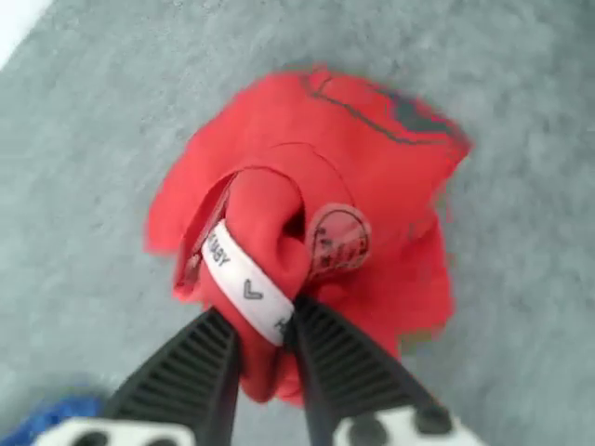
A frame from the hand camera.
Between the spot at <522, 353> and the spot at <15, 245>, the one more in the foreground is the spot at <522, 353>.
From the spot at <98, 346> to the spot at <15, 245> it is 0.11m.
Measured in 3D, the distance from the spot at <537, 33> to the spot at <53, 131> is 0.35m.
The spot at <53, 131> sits 0.33m from the camera.
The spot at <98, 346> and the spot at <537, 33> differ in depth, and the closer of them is the spot at <537, 33>.
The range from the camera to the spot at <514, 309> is 0.25m.
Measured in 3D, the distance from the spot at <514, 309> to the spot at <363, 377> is 0.19m.
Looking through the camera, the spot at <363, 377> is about 0.09m away.
